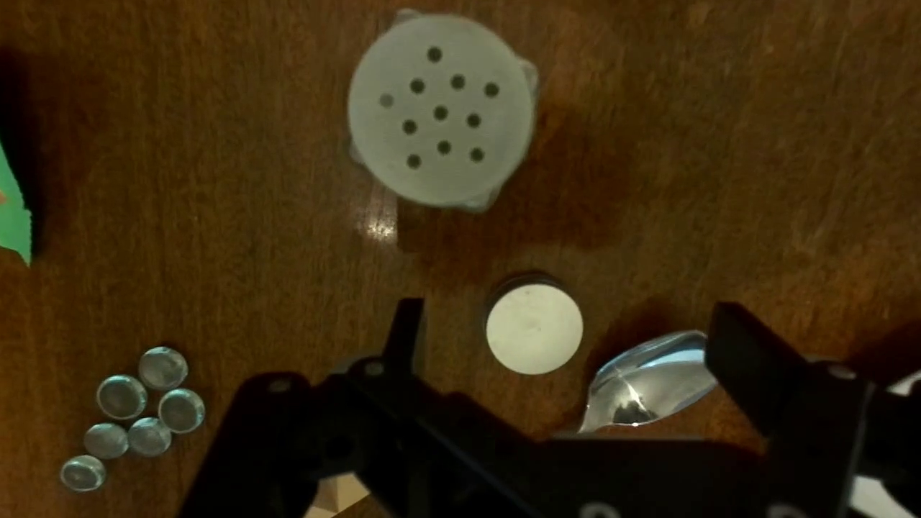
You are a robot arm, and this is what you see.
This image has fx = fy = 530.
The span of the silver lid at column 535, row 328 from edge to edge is 4.2 cm.
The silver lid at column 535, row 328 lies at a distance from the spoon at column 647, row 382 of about 5.3 cm.
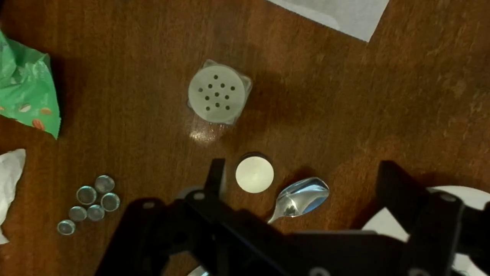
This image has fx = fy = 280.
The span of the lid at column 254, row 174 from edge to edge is 4.2 cm.
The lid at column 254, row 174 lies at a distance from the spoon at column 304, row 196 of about 5.7 cm.
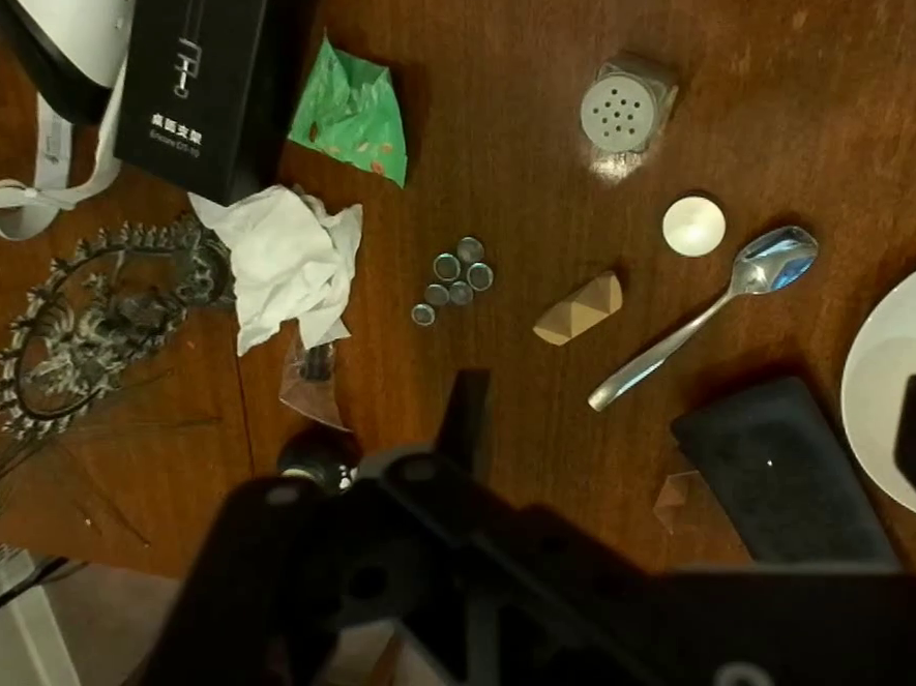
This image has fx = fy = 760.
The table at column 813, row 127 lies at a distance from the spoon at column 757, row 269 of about 9.6 cm.
